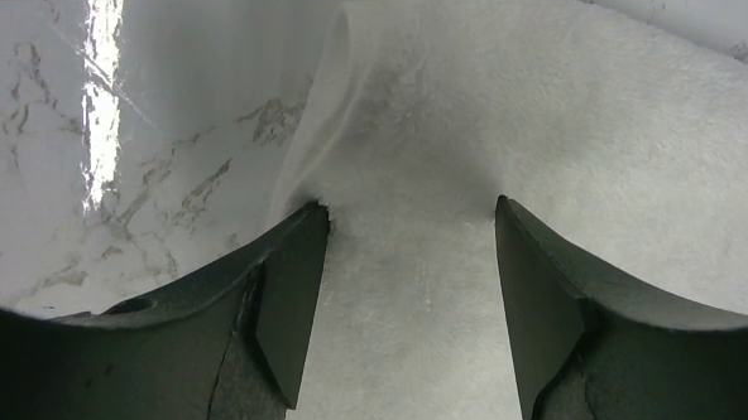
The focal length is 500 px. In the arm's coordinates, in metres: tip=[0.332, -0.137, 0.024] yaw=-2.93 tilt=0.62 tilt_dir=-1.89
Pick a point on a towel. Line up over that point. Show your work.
Towel: at (470, 86)
Spot straight below the gripper: (401, 207)
Error right in the image ~ 0.020 m
Error up in the image ~ 0.038 m
Image right, in the arm's axes = (cos(yaw), sin(yaw)) = (cos(-2.93), sin(-2.93)) = (-0.978, -0.210)
Image up, in the arm's axes = (-sin(yaw), cos(yaw)) = (0.210, -0.978)
Move = error right * image right + error up * image up = 0.020 * (-0.978, -0.210) + 0.038 * (0.210, -0.978) = (-0.012, -0.041) m
New position = tip + move = (0.332, -0.137) + (-0.012, -0.041) = (0.320, -0.178) m
Length of the move = sqrt((-0.012)**2 + (-0.041)**2) = 0.043 m
Lined up before the move (within 0.02 m)? 0.043 >= 0.02, so no
